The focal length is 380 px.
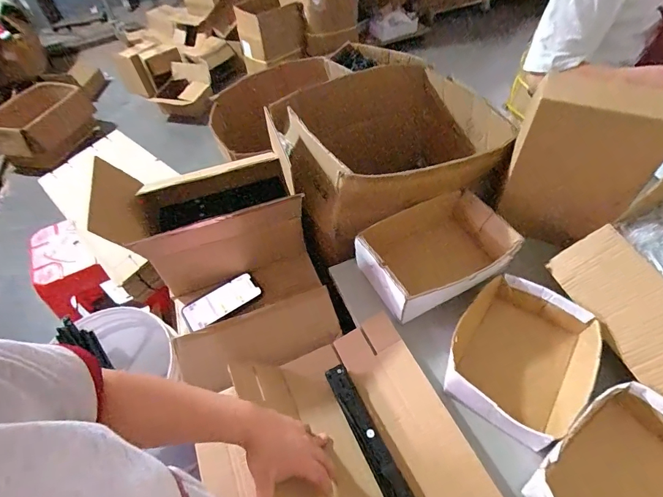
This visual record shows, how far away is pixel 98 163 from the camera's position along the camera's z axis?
0.826 m

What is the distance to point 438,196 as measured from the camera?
0.746 metres

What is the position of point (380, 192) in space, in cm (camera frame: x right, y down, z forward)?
(9.5, -10.9, 73.6)

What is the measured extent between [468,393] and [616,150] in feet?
1.549

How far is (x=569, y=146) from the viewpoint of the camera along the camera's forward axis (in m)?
0.665

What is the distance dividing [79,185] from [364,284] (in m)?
1.257

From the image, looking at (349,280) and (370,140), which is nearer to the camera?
(349,280)

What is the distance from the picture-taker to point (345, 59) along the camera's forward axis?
1520mm

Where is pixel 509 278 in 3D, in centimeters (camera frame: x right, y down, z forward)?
(31.8, 5.3, 67.5)

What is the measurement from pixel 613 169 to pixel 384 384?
21.13 inches

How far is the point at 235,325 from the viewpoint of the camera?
72.1cm

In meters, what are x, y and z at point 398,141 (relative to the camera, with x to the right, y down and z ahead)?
(0.192, -0.310, 1.093)

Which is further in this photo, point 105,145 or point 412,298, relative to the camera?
point 105,145

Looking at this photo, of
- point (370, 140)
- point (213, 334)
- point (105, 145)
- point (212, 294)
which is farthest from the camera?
point (105, 145)

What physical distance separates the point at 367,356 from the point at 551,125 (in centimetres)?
51.0

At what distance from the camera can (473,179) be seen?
2.431 feet

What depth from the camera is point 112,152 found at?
143.5 cm

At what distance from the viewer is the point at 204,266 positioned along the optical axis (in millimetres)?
803

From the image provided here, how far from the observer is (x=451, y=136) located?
41.34 inches

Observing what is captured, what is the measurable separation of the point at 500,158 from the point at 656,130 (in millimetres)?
230

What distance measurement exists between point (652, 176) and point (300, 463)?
0.696 metres

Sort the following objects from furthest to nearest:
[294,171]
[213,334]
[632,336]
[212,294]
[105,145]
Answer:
[105,145] → [294,171] → [212,294] → [213,334] → [632,336]

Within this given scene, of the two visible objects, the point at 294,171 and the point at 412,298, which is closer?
the point at 412,298
